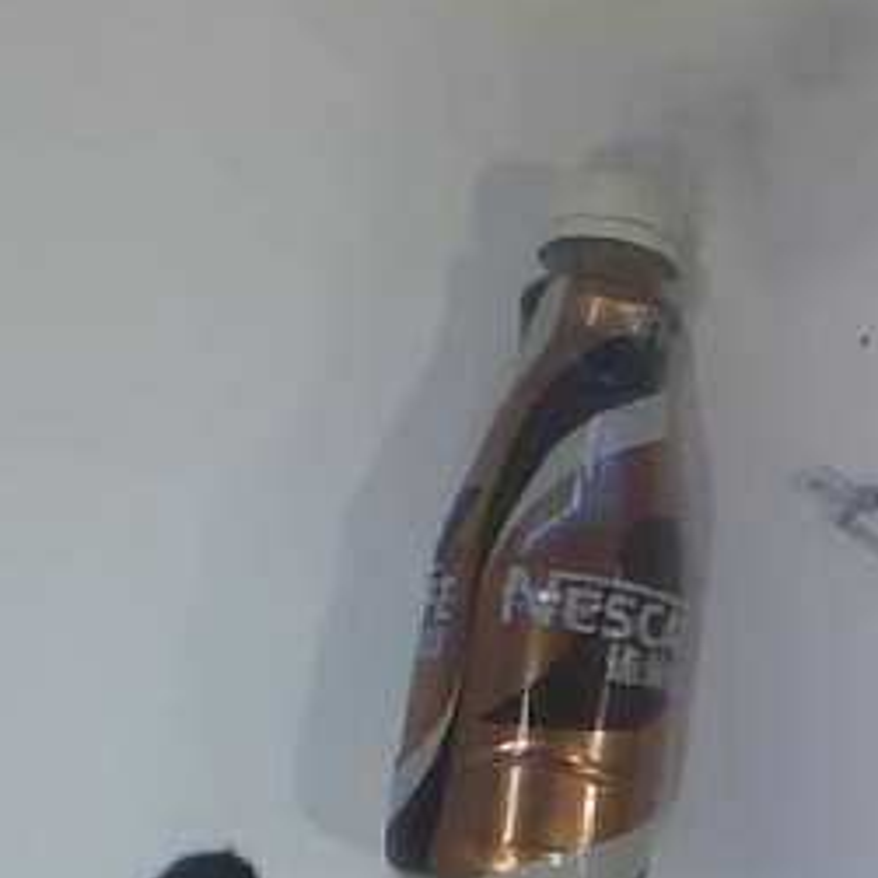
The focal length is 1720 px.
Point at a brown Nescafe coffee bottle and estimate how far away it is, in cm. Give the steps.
Position in the image: (547, 683)
Endpoints: (449, 518), (680, 558)
Size in the image = √((680 − 449)² + (558 − 518)²) = 234 px
Physical size ≈ 5.1 cm
Distance from the camera = focal length × physical size ÷ size in the image = 1720 × 5.1 ÷ 234 = 37.5 cm
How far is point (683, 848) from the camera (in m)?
0.411
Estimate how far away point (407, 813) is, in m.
0.362
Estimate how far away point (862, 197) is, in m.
0.435
